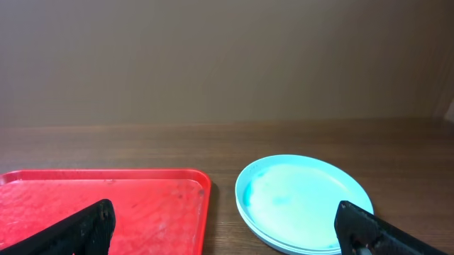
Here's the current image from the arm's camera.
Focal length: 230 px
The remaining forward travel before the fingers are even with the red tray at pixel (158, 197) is 8 inches.
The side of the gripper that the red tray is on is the left.
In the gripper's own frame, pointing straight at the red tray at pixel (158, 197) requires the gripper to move down.
